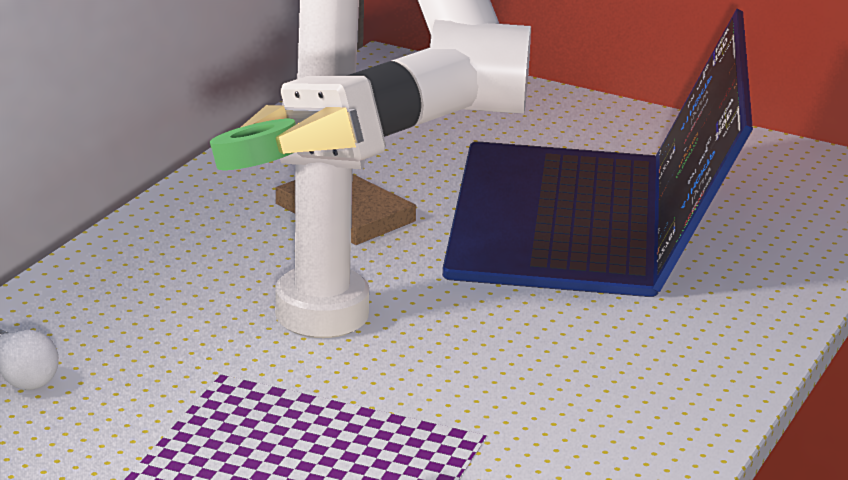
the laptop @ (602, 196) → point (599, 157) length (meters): 0.1
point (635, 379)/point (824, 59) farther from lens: point (824, 59)
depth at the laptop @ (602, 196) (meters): 2.1
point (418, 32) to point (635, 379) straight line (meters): 0.8
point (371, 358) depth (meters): 1.8
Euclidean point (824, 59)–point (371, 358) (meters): 0.7
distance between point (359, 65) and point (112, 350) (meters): 0.7
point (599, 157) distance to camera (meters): 2.2
